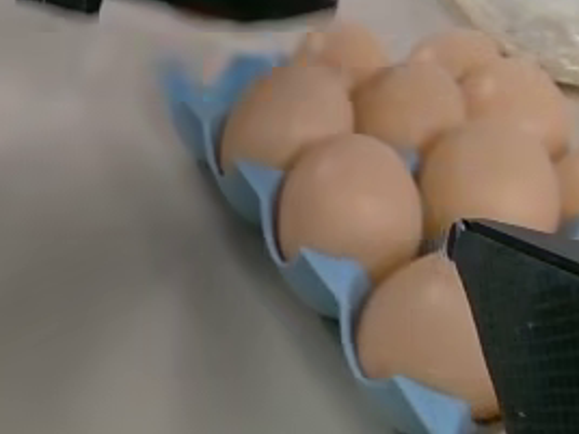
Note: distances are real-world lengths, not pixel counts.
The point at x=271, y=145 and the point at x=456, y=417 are 10.5 centimetres apart.
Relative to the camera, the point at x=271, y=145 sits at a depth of 26.6 centimetres.
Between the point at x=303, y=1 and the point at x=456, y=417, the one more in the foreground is the point at x=456, y=417.
